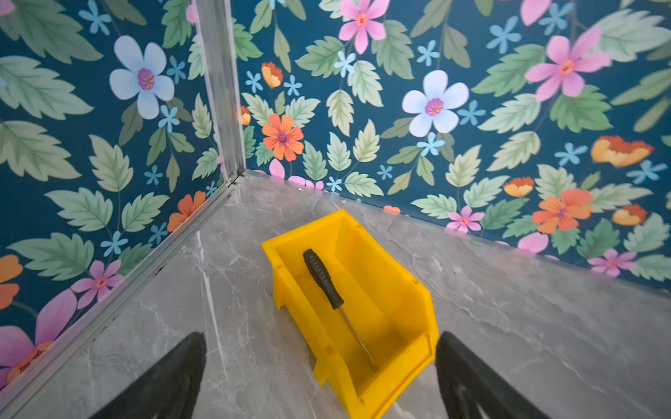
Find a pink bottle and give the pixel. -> Pink bottle not found
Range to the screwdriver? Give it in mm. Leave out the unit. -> 288
